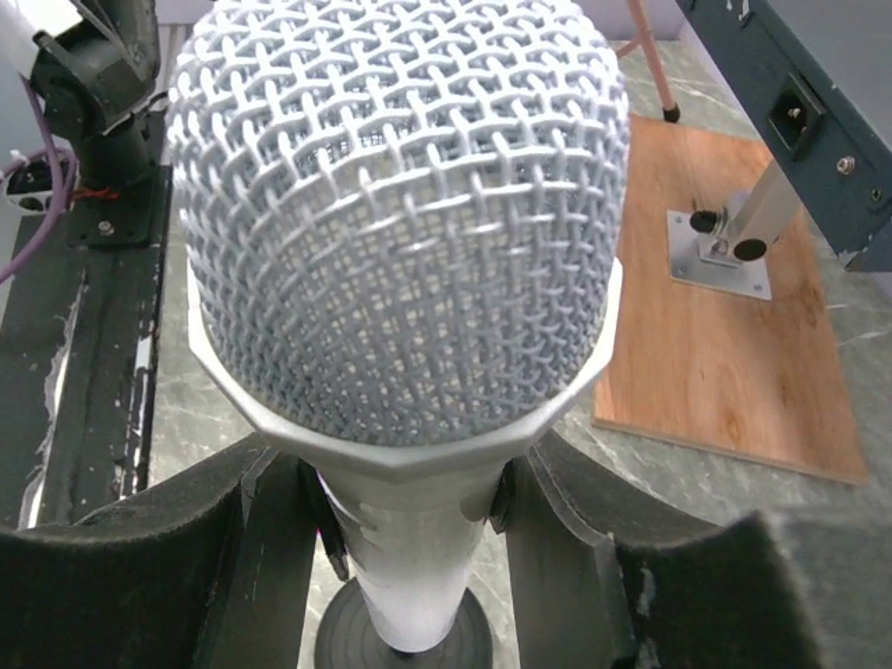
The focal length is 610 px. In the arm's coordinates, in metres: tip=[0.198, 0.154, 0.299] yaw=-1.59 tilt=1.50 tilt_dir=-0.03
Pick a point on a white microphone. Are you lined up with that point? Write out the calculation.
White microphone: pixel (400, 237)
Spot straight below the gripper: (380, 631)
Error right in the image ~ -0.007 m (as if seen from straight overhead; perspective puts the point's pixel right of the landing spot)
Error up in the image ~ -0.031 m (as if seen from straight overhead; perspective puts the point's pixel above the landing spot)
Image right, in the arm's axes = (cos(yaw), sin(yaw)) = (cos(-1.59), sin(-1.59)) = (-0.019, -1.000)
Image up, in the arm's axes = (-sin(yaw), cos(yaw)) = (1.000, -0.019)
Move = error right * image right + error up * image up = -0.007 * (-0.019, -1.000) + (-0.031) * (1.000, -0.019) = (-0.031, 0.008) m
New position = tip + move = (0.198, 0.154) + (-0.031, 0.008) = (0.167, 0.162) m
Distance to move = sqrt((-0.031)**2 + 0.008**2) = 0.032 m
Lined up (within 0.02 m)? 0.032 >= 0.02, so no
